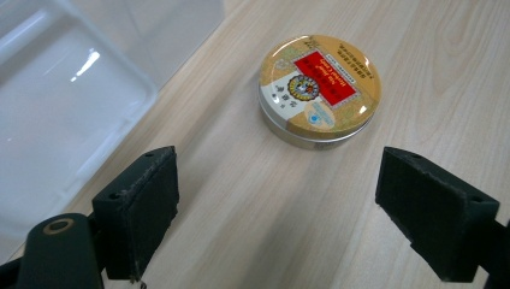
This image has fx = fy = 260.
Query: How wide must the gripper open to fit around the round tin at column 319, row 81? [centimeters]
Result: 6.8
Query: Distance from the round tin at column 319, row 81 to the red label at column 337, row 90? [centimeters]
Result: 1.2
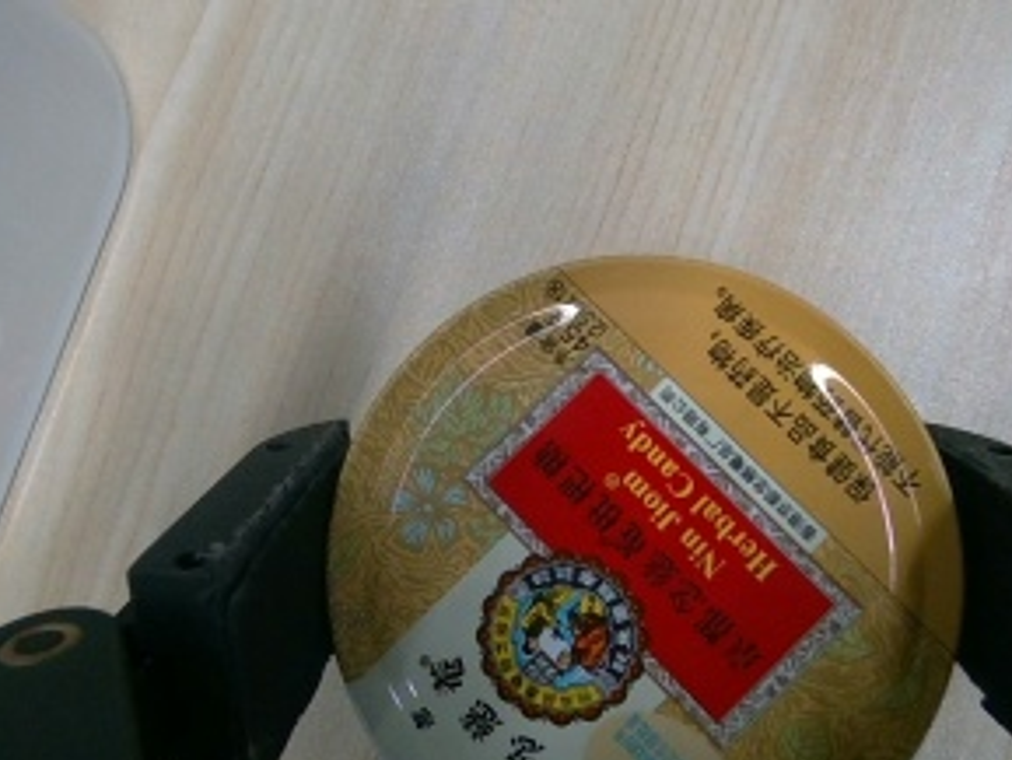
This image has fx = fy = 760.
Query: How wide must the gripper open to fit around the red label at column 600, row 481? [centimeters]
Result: 1.4
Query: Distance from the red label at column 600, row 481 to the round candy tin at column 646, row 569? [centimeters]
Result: 1.1
